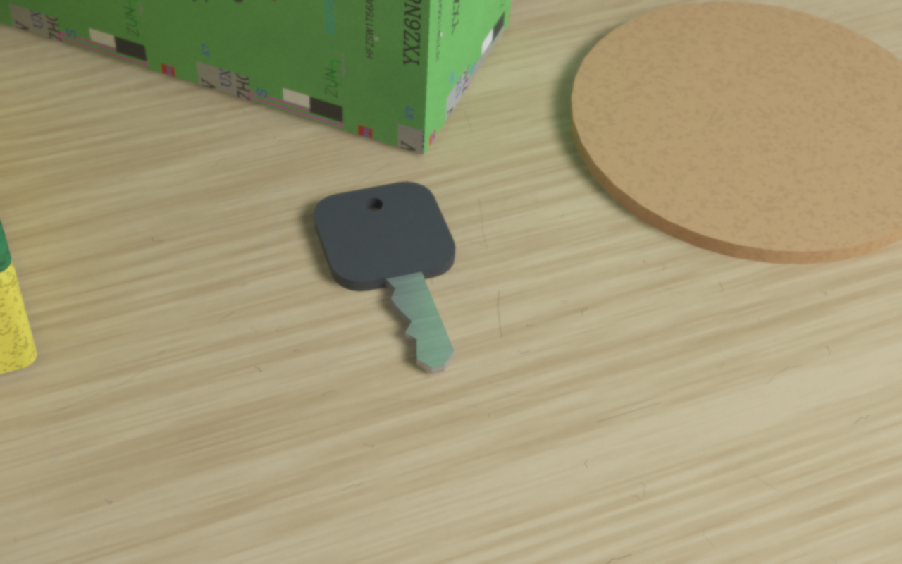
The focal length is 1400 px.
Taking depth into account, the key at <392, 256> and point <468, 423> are 4.4cm apart.
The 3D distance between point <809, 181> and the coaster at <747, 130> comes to 2.0cm.
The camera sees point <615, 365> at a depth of 28.0cm.
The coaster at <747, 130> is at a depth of 32.4cm.
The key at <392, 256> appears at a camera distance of 29.3cm.
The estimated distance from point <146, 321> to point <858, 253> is 15.1cm.
